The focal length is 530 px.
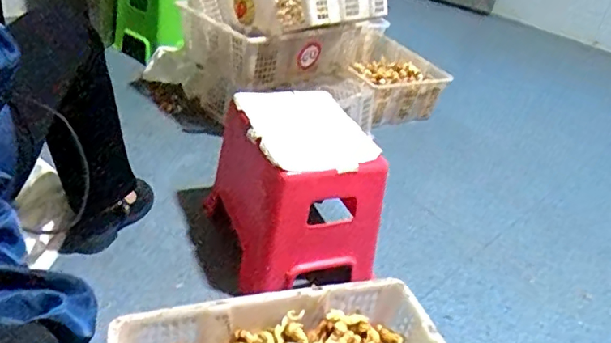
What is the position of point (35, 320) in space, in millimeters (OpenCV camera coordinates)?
(-134, 74, 265)

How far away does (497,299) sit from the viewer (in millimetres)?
1133

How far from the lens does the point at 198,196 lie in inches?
52.12

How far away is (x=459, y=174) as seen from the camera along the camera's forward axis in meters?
1.498

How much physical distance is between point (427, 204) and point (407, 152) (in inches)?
8.35

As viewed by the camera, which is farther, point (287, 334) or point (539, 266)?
point (539, 266)

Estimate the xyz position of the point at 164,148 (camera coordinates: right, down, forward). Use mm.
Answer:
(-374, -61, 1422)

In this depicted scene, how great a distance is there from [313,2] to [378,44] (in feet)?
2.152

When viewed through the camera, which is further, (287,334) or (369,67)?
(369,67)

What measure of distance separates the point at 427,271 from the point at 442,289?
0.056 meters

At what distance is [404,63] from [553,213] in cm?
63.1

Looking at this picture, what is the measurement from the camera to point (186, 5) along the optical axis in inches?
55.93

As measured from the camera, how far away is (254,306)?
32.72 inches

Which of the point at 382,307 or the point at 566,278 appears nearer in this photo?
the point at 382,307

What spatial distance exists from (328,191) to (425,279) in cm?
36.8

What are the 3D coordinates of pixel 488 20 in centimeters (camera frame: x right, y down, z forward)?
(79.4, -65.7, 232.5)

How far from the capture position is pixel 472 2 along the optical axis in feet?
7.934

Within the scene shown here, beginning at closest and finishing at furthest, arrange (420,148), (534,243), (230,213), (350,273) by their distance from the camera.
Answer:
(350,273) → (230,213) → (534,243) → (420,148)

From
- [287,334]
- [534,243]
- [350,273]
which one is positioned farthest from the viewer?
[534,243]

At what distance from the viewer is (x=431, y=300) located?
3.618 feet

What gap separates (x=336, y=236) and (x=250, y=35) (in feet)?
1.905

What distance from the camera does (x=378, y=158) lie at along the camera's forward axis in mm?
951

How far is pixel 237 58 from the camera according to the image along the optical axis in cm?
130.3
